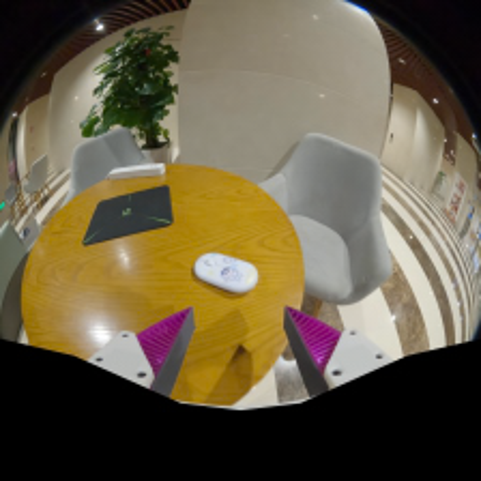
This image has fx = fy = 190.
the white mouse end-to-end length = 10.5 centimetres
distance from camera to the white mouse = 28.9 centimetres
